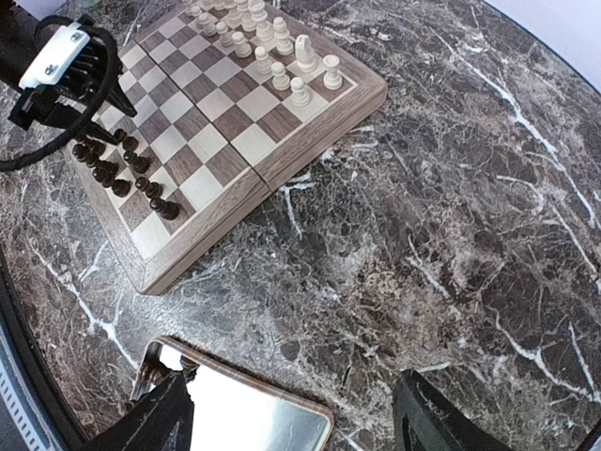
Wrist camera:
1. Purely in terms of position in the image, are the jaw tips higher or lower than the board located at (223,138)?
lower
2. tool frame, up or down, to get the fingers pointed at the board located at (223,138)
up
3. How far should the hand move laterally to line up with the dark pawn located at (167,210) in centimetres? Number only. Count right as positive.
-10
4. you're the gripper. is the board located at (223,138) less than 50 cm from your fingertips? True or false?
true
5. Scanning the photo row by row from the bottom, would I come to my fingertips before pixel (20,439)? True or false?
false
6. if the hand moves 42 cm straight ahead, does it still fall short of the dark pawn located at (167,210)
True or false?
false
